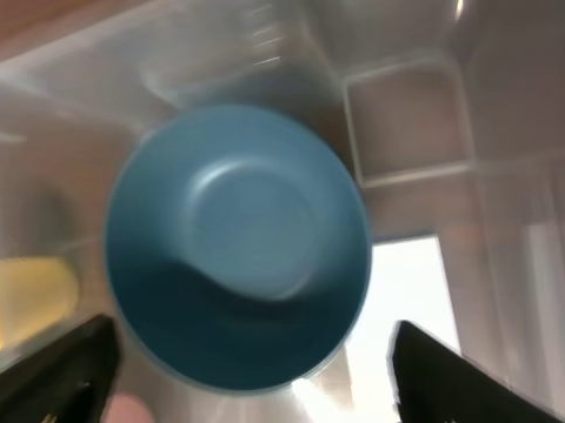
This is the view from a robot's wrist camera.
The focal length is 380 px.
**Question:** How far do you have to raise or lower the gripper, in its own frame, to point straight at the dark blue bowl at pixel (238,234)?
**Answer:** Down: 59 millimeters

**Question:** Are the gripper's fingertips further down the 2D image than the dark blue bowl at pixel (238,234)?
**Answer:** Yes

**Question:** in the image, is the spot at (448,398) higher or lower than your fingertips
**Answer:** Lower

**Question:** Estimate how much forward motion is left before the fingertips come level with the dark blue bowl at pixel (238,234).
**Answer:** Approximately 171 millimeters

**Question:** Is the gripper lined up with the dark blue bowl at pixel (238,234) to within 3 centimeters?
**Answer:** No

